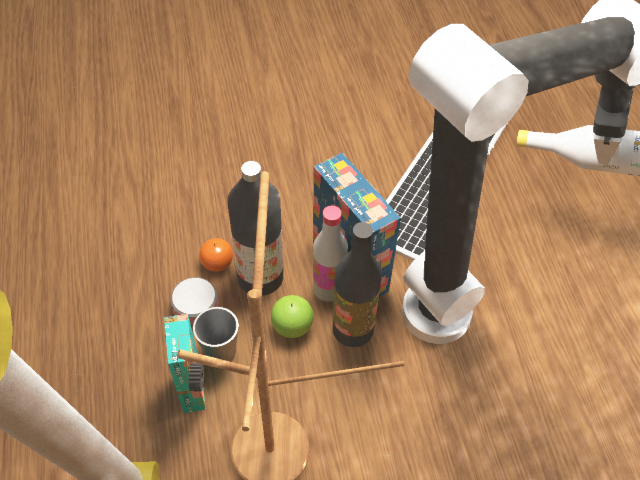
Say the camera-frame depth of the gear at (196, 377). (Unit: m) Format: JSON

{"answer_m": 1.02}

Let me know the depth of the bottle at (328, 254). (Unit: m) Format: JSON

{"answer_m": 1.31}

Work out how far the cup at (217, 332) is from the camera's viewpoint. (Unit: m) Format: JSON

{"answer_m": 1.36}

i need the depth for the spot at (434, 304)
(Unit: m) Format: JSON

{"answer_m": 1.30}

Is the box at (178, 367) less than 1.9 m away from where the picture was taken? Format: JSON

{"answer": true}

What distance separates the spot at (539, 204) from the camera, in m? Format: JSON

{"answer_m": 1.58}

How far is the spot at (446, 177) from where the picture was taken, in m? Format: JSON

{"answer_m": 1.02}

